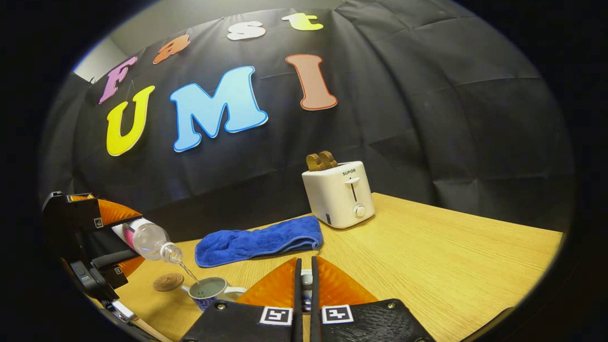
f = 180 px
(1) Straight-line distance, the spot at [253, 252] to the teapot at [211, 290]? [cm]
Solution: 20.3 cm.
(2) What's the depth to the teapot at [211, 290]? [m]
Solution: 0.161 m.
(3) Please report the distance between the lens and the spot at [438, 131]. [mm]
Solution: 476 mm.
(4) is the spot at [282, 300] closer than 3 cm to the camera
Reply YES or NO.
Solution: NO.
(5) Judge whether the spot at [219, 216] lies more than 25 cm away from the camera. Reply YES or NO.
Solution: YES.
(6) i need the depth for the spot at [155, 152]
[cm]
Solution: 52.6 cm.
